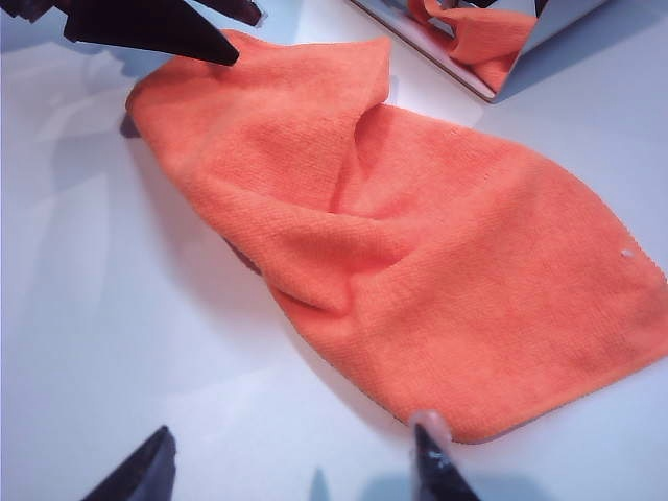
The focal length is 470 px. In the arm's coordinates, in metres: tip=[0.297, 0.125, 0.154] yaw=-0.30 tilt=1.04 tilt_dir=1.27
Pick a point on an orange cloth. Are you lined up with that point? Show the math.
Orange cloth: pixel (442, 261)
Spot straight below the gripper: (320, 470)
Gap right in the picture ≈ 0.052 m
Gap up in the picture ≈ 0.084 m
Picture right, in the arm's axes = (cos(yaw), sin(yaw)) = (cos(-0.30), sin(-0.30)) = (0.955, -0.296)
Picture up, in the arm's axes = (-sin(yaw), cos(yaw)) = (0.296, 0.955)
Move = gap right · picture right + gap up · picture up = 0.052 · (0.955, -0.296) + 0.084 · (0.296, 0.955) = (0.075, 0.065) m
Target = tip + move = (0.297, 0.125) + (0.075, 0.065) = (0.372, 0.190) m
Length of the move = √(0.075² + 0.065²) = 0.099 m
Lined up (within 0.02 m)? 0.099 ≥ 0.02, so no
